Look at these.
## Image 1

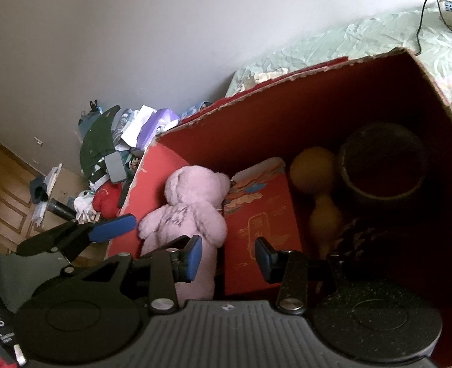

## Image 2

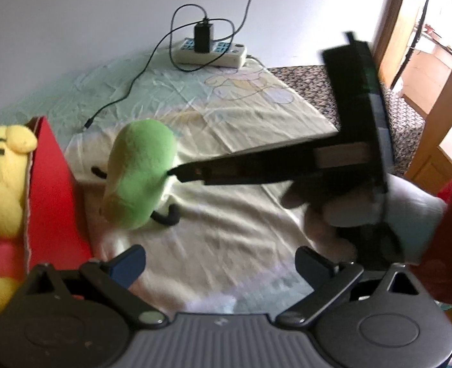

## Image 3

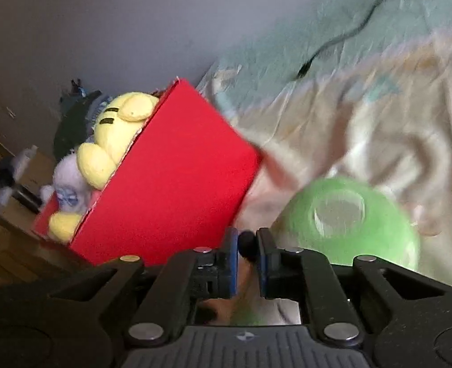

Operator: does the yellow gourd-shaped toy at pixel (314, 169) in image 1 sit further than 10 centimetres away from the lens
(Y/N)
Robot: Y
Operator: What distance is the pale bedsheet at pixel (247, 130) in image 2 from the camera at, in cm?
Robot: 36.6 centimetres, roughly.
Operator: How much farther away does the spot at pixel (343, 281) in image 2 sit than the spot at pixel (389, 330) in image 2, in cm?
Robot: The spot at pixel (343, 281) in image 2 sits 3.1 centimetres further back.
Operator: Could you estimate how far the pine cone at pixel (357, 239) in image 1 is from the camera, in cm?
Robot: That's 13.7 centimetres.
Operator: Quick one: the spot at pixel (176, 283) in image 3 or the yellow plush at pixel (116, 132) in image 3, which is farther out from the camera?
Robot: The yellow plush at pixel (116, 132) in image 3 is farther.
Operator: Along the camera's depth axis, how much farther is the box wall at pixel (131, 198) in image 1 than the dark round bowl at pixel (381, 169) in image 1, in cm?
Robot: The box wall at pixel (131, 198) in image 1 is 6.7 centimetres farther back.
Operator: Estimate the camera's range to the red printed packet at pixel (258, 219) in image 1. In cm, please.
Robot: Around 21.0 centimetres.
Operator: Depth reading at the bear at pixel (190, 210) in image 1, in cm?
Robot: It's roughly 21.4 centimetres from the lens.
